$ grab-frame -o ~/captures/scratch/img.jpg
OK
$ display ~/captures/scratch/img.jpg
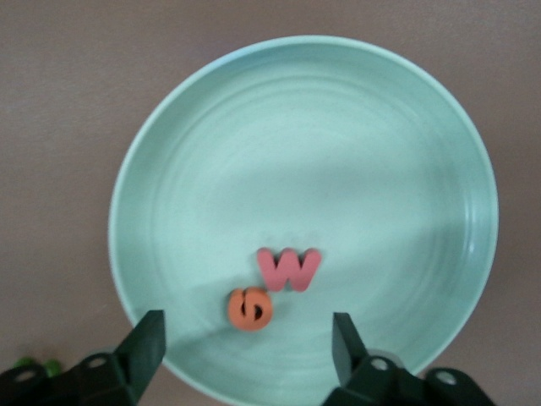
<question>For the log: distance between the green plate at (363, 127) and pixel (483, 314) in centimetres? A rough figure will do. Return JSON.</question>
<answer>{"value_cm": 14}</answer>
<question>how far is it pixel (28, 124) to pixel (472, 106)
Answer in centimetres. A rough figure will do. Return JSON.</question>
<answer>{"value_cm": 24}</answer>
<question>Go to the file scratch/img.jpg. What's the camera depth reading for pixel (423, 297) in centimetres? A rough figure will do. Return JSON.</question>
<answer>{"value_cm": 19}</answer>
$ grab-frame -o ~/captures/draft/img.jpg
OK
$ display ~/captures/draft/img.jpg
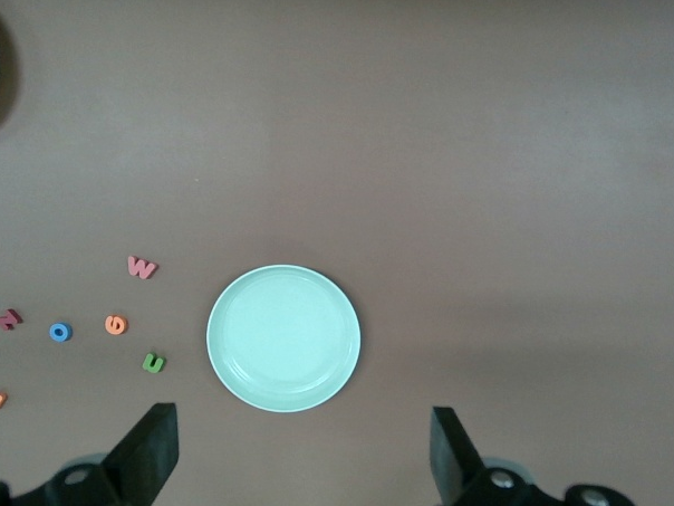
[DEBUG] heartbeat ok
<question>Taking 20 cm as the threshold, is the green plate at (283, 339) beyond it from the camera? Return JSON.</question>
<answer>{"value": true}</answer>
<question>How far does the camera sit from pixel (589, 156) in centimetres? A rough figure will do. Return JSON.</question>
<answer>{"value_cm": 55}</answer>
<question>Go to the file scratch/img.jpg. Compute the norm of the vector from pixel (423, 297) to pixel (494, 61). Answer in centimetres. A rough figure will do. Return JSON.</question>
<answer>{"value_cm": 14}</answer>
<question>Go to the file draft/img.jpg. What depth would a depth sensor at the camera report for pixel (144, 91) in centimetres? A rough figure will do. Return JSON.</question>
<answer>{"value_cm": 55}</answer>
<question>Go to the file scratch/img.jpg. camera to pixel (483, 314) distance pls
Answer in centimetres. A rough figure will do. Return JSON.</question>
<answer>{"value_cm": 21}</answer>
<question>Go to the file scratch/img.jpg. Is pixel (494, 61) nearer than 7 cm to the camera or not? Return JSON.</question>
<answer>{"value": false}</answer>
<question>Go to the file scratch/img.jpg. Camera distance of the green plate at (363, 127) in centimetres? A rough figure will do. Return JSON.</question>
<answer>{"value_cm": 18}</answer>
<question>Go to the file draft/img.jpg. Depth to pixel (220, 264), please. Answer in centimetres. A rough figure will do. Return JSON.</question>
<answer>{"value_cm": 57}</answer>
